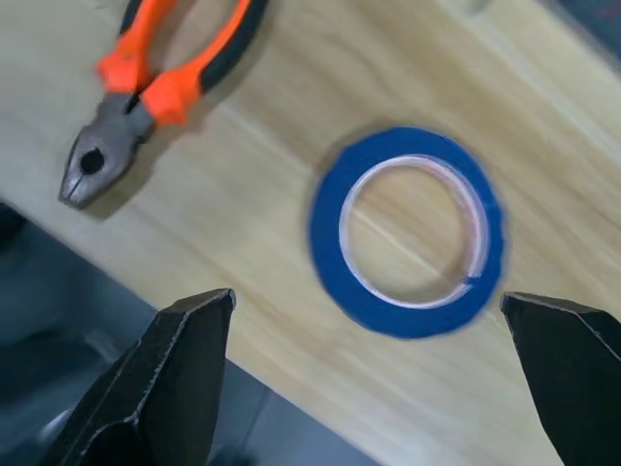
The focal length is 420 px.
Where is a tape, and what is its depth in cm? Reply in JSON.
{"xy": [326, 241], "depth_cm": 20.3}
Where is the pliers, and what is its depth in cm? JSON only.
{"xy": [150, 87], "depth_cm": 17.8}
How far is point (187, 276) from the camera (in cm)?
19.0
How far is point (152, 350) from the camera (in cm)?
6.8
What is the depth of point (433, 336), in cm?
21.4
